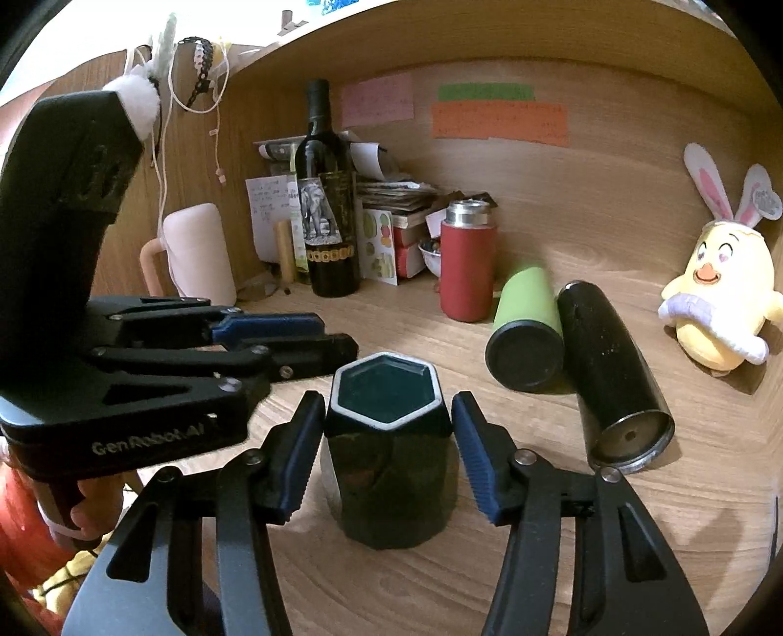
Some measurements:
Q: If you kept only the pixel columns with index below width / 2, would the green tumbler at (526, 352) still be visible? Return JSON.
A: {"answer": "no"}
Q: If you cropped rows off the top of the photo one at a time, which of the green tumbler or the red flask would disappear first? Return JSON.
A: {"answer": "the red flask"}
